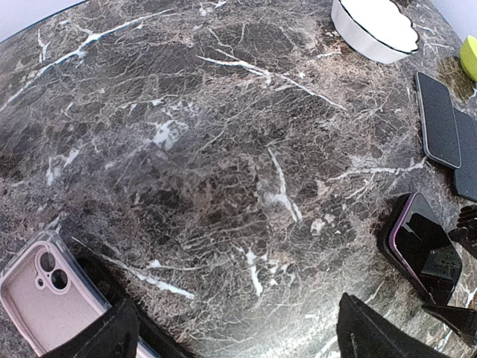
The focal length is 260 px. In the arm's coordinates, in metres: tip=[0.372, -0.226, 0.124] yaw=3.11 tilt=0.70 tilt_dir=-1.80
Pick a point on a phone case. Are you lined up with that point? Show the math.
Phone case: at (48, 315)
Spot straight below the gripper: (216, 282)
Gap right in the image ~ -0.136 m
Gap up in the image ~ -0.033 m
Image right, in the arm's axes = (cos(yaw), sin(yaw)) = (cos(3.11), sin(3.11)) = (-1.000, 0.032)
Image up, in the arm's axes = (-sin(yaw), cos(yaw)) = (-0.032, -1.000)
Move = gap right * image right + gap up * image up = -0.136 * (-1.000, 0.032) + (-0.033) * (-0.032, -1.000) = (0.137, 0.029) m
Goal = tip + move = (0.372, -0.226) + (0.137, 0.029) = (0.509, -0.197) m
Length of the move = sqrt(0.137**2 + 0.029**2) = 0.140 m
Lined up (within 0.02 m)? 0.140 >= 0.02, so no
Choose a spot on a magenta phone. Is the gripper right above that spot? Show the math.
Magenta phone: at (416, 244)
Spot straight below the gripper: (216, 282)
Gap right in the image ~ 0.198 m
Gap up in the image ~ 0.017 m
Image right, in the arm's axes = (cos(yaw), sin(yaw)) = (cos(3.11), sin(3.11)) = (-1.000, 0.032)
Image up, in the arm's axes = (-sin(yaw), cos(yaw)) = (-0.032, -1.000)
Move = gap right * image right + gap up * image up = 0.198 * (-1.000, 0.032) + 0.017 * (-0.032, -1.000) = (-0.199, -0.011) m
Goal = tip + move = (0.372, -0.226) + (-0.199, -0.011) = (0.173, -0.237) m
Length of the move = sqrt((-0.199)**2 + (-0.011)**2) = 0.199 m
Lined up (within 0.02 m)? 0.199 >= 0.02, so no
